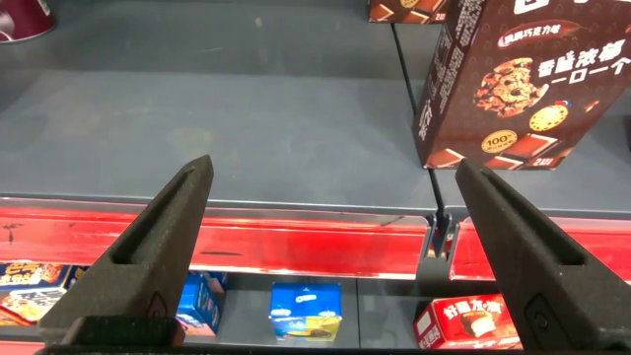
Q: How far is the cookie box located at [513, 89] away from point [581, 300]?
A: 0.130 meters
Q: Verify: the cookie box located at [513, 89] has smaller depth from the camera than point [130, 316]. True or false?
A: false
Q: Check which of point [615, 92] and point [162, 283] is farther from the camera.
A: point [615, 92]
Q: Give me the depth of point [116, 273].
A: 0.072 meters
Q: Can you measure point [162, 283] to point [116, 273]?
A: 0.011 meters
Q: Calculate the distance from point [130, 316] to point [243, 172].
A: 0.157 meters
